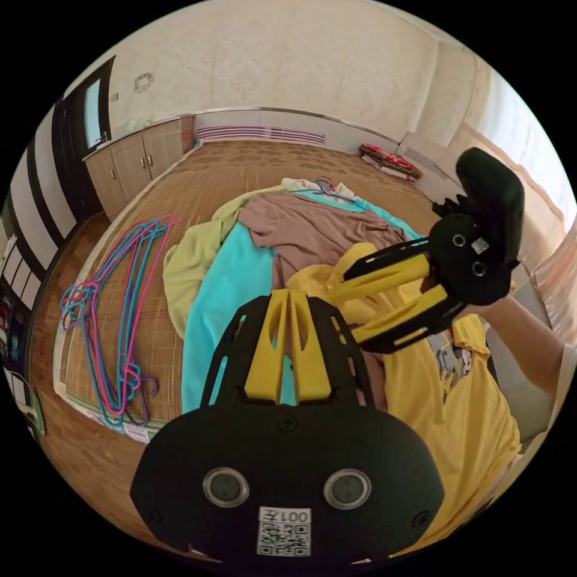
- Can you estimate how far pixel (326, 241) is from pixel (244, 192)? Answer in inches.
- Roughly 15.6 in in a straight line.
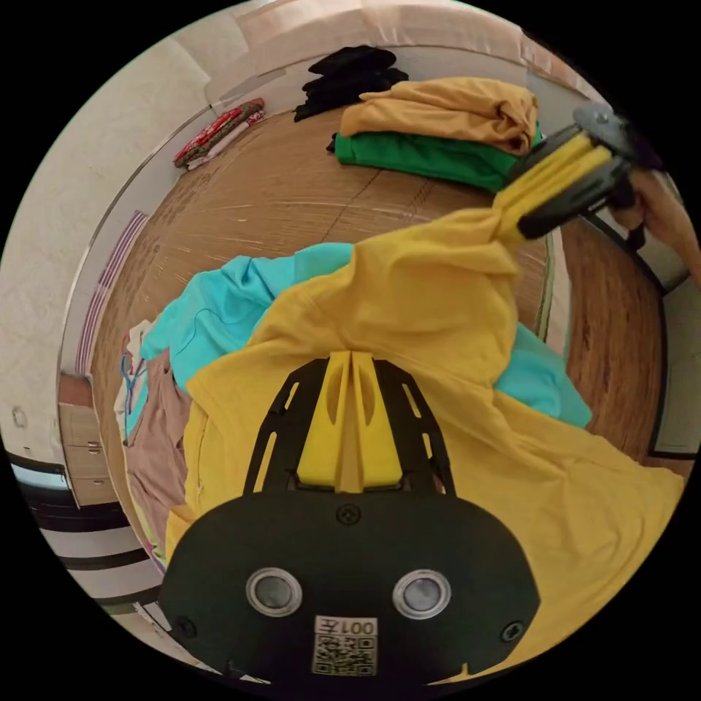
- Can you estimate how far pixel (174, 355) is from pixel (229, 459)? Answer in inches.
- Roughly 6.6 in in a straight line.
